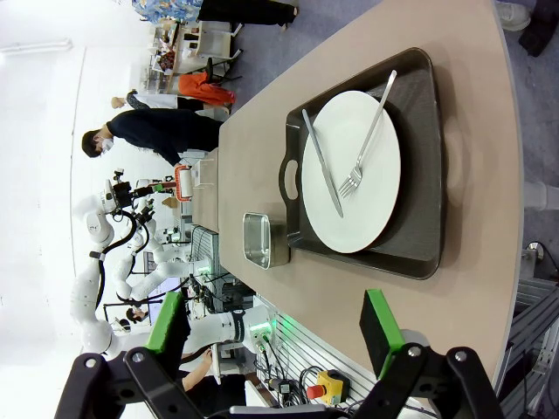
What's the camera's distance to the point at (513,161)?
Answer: Approx. 262 mm
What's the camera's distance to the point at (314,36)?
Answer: Approx. 2216 mm
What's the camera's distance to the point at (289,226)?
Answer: Approx. 686 mm
